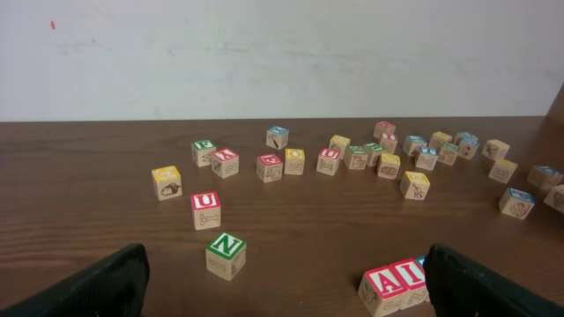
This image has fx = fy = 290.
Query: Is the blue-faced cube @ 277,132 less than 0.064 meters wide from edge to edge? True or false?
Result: true
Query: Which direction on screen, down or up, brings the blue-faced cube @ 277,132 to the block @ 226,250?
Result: down
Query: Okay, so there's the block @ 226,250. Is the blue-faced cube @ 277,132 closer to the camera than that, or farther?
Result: farther
